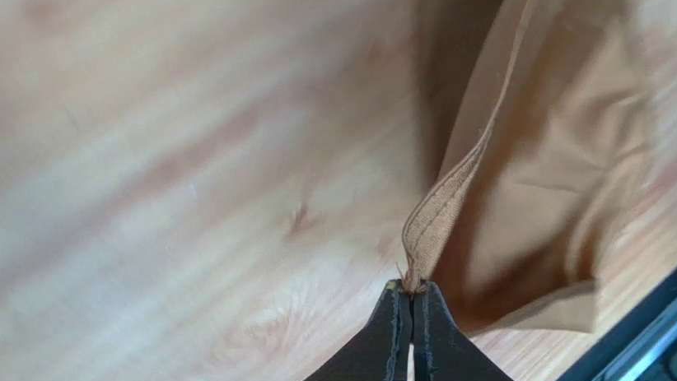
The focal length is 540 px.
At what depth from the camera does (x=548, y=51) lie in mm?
343

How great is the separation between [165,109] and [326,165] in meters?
0.090

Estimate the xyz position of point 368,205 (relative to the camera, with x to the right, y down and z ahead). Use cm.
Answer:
(1.9, 0.9, 32.5)

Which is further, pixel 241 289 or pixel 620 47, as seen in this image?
pixel 620 47

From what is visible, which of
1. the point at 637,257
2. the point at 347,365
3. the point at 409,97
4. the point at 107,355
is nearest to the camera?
the point at 347,365

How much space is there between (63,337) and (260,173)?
0.131 m

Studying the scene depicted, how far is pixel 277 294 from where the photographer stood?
31.4 centimetres

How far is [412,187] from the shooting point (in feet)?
1.087

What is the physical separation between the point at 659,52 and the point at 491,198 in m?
0.183

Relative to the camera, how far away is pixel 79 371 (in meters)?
0.292

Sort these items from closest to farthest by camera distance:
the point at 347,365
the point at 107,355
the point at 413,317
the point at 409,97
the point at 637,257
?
the point at 347,365 → the point at 413,317 → the point at 107,355 → the point at 409,97 → the point at 637,257

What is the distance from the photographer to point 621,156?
351 millimetres

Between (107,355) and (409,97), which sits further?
(409,97)

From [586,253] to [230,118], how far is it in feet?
0.821

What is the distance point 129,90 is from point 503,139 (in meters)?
0.213

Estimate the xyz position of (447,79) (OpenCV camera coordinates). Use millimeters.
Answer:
(69, -69, 334)

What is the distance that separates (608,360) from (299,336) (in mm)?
240

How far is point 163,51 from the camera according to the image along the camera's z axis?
0.298m

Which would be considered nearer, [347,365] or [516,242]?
[347,365]

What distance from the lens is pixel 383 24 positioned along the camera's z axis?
1.063 feet

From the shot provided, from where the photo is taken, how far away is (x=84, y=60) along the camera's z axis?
290 millimetres

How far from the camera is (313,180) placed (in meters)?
0.317

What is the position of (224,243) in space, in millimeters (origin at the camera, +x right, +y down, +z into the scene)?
(-62, 30, 307)
